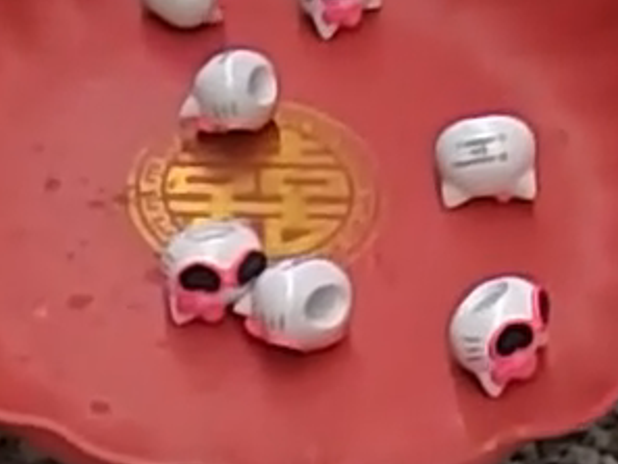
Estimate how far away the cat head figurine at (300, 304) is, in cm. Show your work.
Opposite edges: (232, 308), (352, 307)
Physical size: about 3.0 cm
Size in pixels = sqrt((352 - 232)^2 + (308 - 307)^2) = 120 px
Focal length: about 1430 px
Distance = focal length * physical size / size in pixels = 1430 * 3.0 / 120 = 35.8 cm
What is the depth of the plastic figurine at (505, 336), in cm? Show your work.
Opposite edges: (498, 276), (498, 397)
Physical size: about 3.0 cm
Size in pixels = 397 - 276 = 121 px
Distance = focal length * physical size / size in pixels = 1430 * 3.0 / 121 = 35.5 cm
